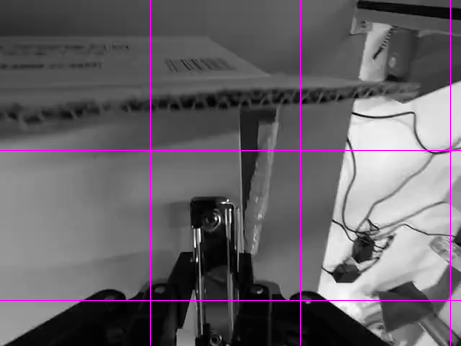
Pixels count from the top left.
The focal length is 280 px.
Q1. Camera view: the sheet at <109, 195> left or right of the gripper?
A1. From what I can see, left.

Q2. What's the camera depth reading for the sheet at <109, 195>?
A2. About 16.0 cm from the camera.

